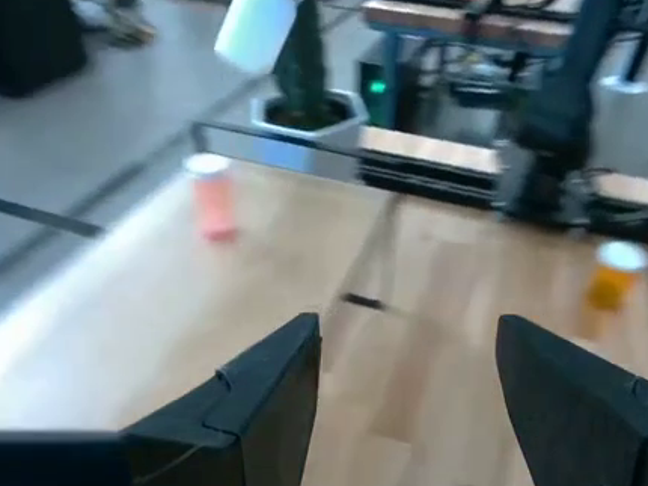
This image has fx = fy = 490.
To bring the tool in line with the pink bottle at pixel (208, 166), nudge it left.
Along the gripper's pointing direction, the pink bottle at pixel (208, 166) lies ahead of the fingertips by 257 millimeters.
